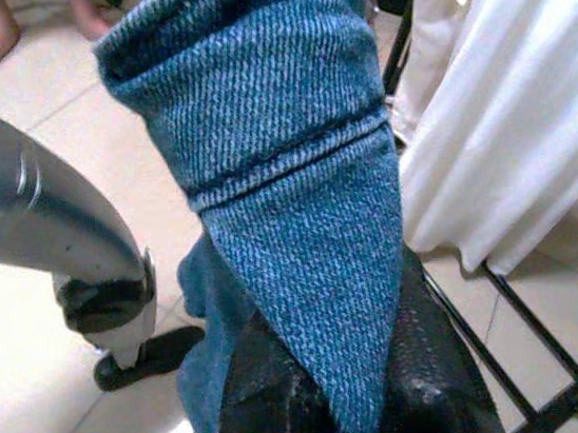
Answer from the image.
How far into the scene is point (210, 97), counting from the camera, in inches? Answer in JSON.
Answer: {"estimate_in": 2.4}
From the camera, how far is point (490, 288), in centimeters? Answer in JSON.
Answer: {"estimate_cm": 86.3}
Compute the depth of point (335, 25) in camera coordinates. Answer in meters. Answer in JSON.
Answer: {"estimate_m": 0.062}
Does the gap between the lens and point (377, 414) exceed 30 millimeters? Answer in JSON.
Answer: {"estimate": true}
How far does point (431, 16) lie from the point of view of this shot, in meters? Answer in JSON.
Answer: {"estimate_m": 0.574}
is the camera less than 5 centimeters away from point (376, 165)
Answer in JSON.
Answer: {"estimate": false}
